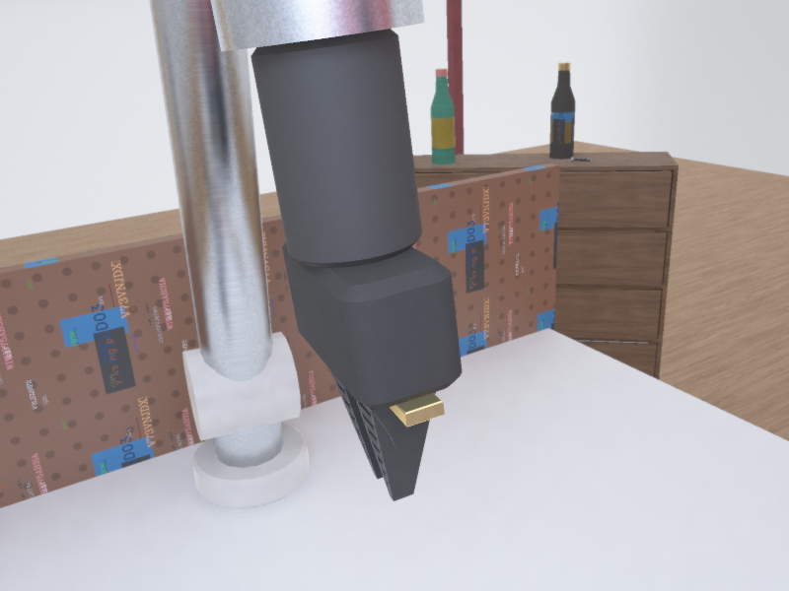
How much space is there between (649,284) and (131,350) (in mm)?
1377

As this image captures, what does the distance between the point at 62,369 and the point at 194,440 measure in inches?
7.10

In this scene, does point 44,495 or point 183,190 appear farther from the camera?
point 44,495

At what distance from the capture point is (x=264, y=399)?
2.423 feet

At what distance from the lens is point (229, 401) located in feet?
2.381

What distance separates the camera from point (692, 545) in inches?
26.73

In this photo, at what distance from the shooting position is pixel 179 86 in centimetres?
58.7

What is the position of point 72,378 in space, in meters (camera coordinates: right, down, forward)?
(-0.343, 0.089, 0.783)

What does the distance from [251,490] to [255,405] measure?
0.295 feet

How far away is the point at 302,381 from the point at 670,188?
1.164 metres

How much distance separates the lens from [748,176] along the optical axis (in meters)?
4.773

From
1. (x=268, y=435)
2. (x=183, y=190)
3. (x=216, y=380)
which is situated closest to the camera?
(x=183, y=190)

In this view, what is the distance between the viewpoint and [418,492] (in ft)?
2.538

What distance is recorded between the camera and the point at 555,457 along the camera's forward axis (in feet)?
2.688

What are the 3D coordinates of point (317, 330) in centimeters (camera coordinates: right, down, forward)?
(-3.1, 1.4, 29.5)

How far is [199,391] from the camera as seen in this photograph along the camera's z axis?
716 mm

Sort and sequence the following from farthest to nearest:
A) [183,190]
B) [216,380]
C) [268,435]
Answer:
[268,435] → [216,380] → [183,190]

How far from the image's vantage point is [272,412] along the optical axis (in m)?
0.750

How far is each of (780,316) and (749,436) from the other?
2.144 meters

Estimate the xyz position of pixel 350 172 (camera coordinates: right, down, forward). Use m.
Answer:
(-0.015, -0.042, 0.253)

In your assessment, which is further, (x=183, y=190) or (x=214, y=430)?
(x=214, y=430)

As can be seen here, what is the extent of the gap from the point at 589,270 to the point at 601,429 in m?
1.029
